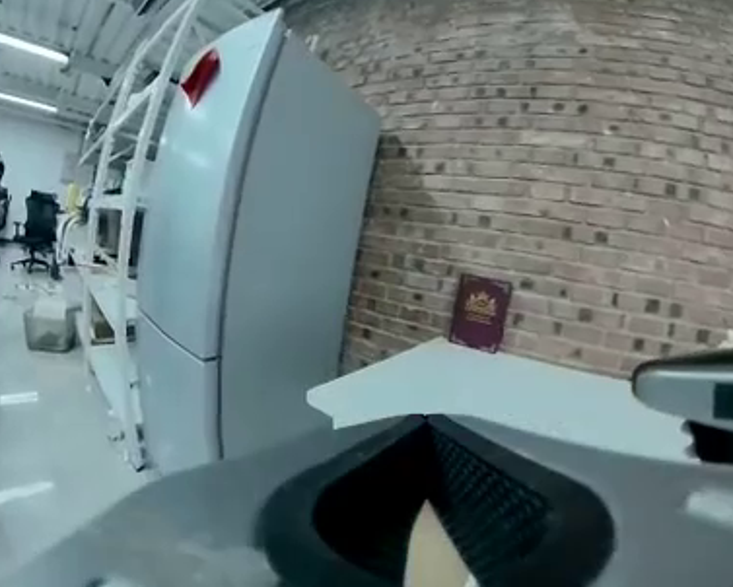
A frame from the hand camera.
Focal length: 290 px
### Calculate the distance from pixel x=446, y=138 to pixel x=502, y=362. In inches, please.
29.5 in or so.

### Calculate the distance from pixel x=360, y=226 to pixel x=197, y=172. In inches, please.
23.5 in or so.

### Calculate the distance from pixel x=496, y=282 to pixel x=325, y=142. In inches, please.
25.2 in or so.

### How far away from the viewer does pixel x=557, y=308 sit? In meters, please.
The camera is 0.730 m from pixel x=557, y=308.

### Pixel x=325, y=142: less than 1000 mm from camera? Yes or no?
yes

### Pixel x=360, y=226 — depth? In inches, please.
Looks like 43.0 in.

